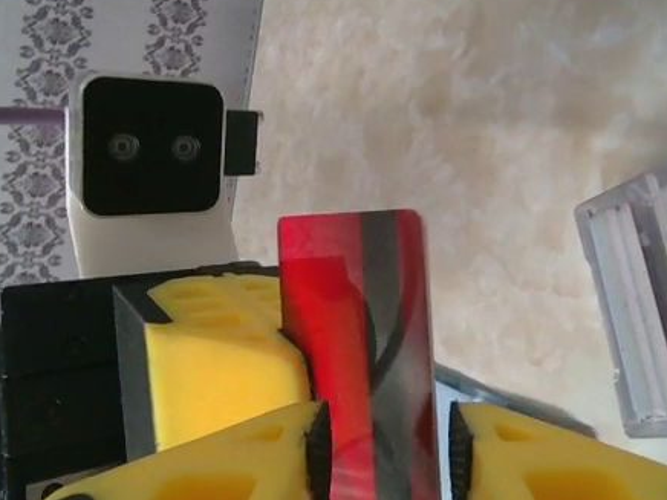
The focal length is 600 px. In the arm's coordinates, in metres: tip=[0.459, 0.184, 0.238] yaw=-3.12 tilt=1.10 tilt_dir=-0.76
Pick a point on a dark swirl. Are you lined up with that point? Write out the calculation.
Dark swirl: pixel (389, 350)
Spot straight below the gripper: (436, 425)
Gap right in the image ≈ -0.005 m
Gap up in the image ≈ 0.012 m
Image right, in the arm's axes = (cos(yaw), sin(yaw)) = (cos(-3.12), sin(-3.12)) = (-1.000, -0.022)
Image up, in the arm's axes = (-sin(yaw), cos(yaw)) = (0.022, -1.000)
Move = gap right × image right + gap up × image up = -0.005 × (-1.000, -0.022) + 0.012 × (0.022, -1.000) = (0.005, -0.012) m
Goal = tip + move = (0.459, 0.184) + (0.005, -0.012) = (0.464, 0.172) m
Length of the move = √(0.005² + (-0.012)²) = 0.013 m
Lined up (within 0.02 m)? 0.013 < 0.02, so yes
